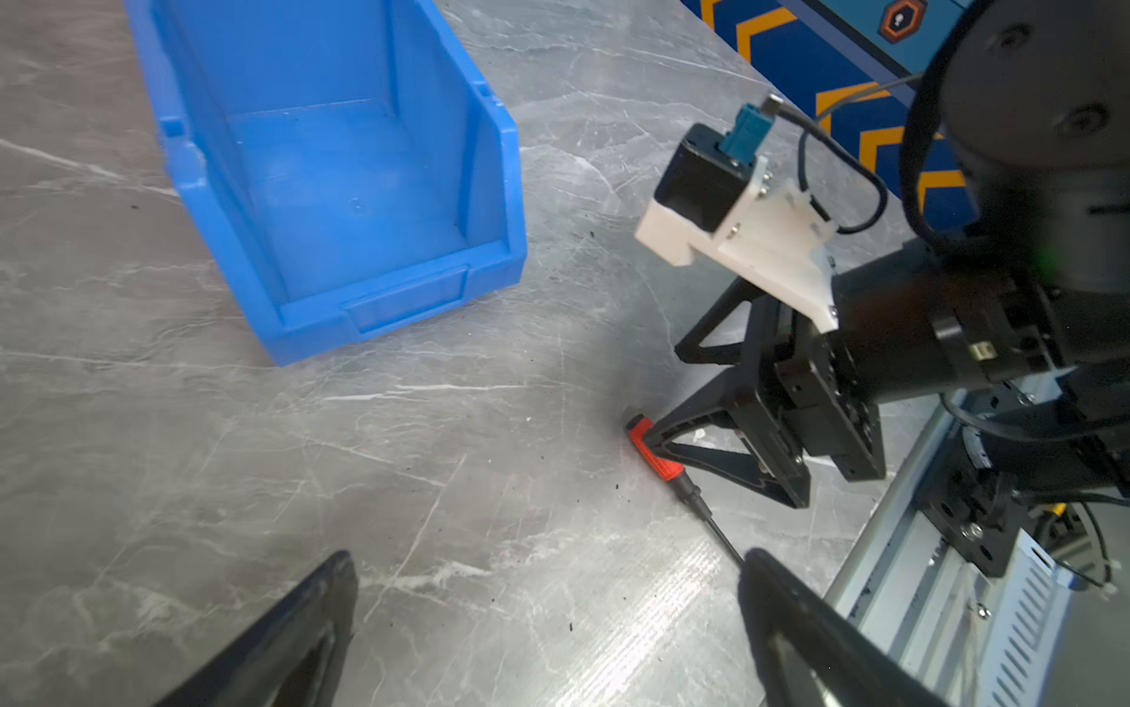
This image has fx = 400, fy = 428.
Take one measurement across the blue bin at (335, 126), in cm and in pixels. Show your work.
Real size ≈ 15.3 cm
Opposite edges: (178, 190), (492, 92)
Size in pixels = √((492 − 178)² + (190 − 92)²) = 329 px
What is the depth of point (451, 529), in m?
0.227
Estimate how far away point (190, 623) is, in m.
0.185
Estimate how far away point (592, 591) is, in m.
0.229
